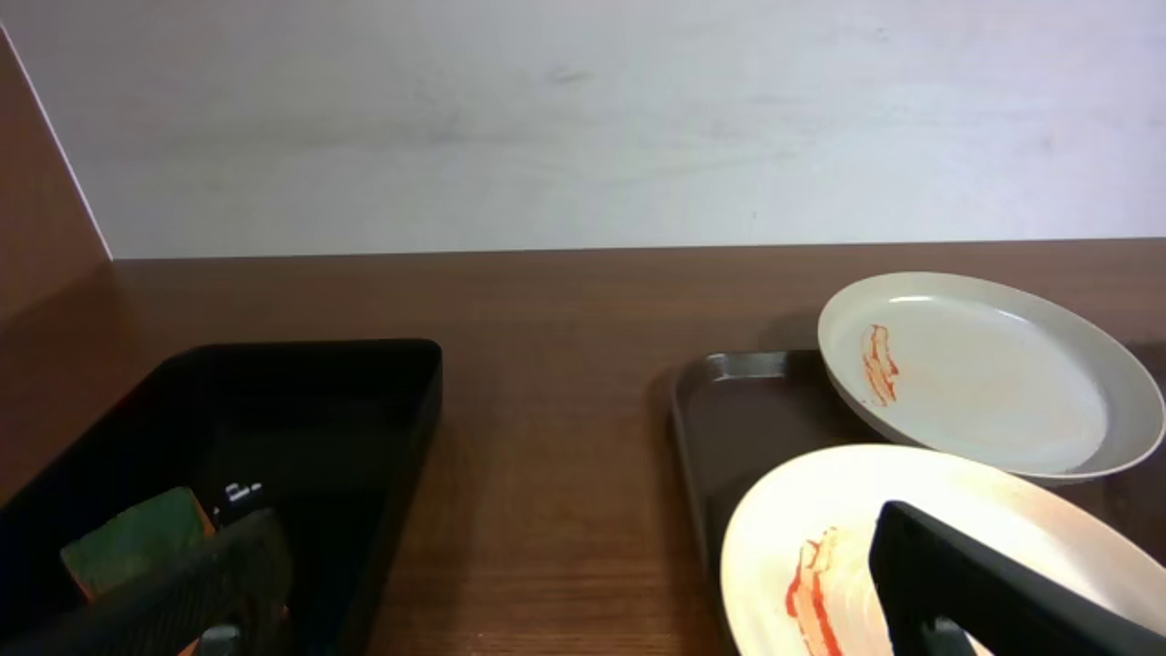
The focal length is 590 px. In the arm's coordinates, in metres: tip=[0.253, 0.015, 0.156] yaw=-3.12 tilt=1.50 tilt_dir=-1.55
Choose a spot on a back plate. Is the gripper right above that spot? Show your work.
Back plate: at (993, 376)
Where the gripper would land: below the picture
Error right in the picture ~ 0.271 m
Error up in the picture ~ 0.259 m
Picture right, in the arm's axes = (cos(yaw), sin(yaw)) = (cos(-3.12), sin(-3.12)) = (-1.000, -0.022)
Picture up, in the arm's axes = (-sin(yaw), cos(yaw)) = (0.022, -1.000)
Move = error right * picture right + error up * picture up = 0.271 * (-1.000, -0.022) + 0.259 * (0.022, -1.000) = (-0.265, -0.265) m
Goal = tip + move = (0.253, 0.015) + (-0.265, -0.265) = (-0.012, -0.250) m
Length of the move = sqrt((-0.265)**2 + (-0.265)**2) = 0.375 m
Lined up (within 0.02 m)? 0.375 >= 0.02, so no
